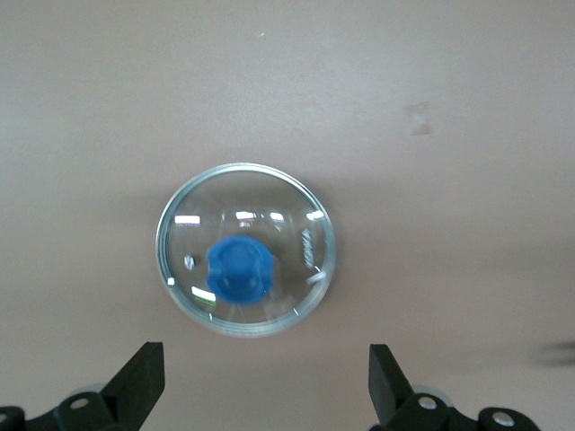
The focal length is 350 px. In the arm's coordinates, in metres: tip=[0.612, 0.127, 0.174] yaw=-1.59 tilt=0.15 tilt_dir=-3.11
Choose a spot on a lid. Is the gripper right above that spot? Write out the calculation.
Lid: at (246, 241)
Where the gripper would land: (277, 240)
Gap right in the image ≈ -0.026 m
Gap up in the image ≈ 0.009 m
Image right, in the arm's axes = (cos(yaw), sin(yaw)) = (cos(-1.59), sin(-1.59)) = (-0.019, -1.000)
Image up, in the arm's axes = (-sin(yaw), cos(yaw)) = (1.000, -0.019)
Move = gap right × image right + gap up × image up = -0.026 × (-0.019, -1.000) + 0.009 × (1.000, -0.019) = (0.009, 0.026) m
New position = tip + move = (0.612, 0.127) + (0.009, 0.026) = (0.621, 0.153) m
Length of the move = √(0.009² + 0.026²) = 0.028 m
Lined up (within 0.02 m)? 0.028 ≥ 0.02, so no
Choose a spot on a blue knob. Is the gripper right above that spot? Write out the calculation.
Blue knob: at (240, 262)
Where the gripper would land: (277, 240)
Gap right in the image ≈ -0.032 m
Gap up in the image ≈ -0.008 m
Image right, in the arm's axes = (cos(yaw), sin(yaw)) = (cos(-1.59), sin(-1.59)) = (-0.019, -1.000)
Image up, in the arm's axes = (-sin(yaw), cos(yaw)) = (1.000, -0.019)
Move = gap right × image right + gap up × image up = -0.032 × (-0.019, -1.000) + (-0.008) × (1.000, -0.019) = (-0.007, 0.032) m
New position = tip + move = (0.612, 0.127) + (-0.007, 0.032) = (0.605, 0.159) m
Length of the move = √((-0.007)² + 0.032²) = 0.033 m
Lined up (within 0.02 m)? 0.033 ≥ 0.02, so no
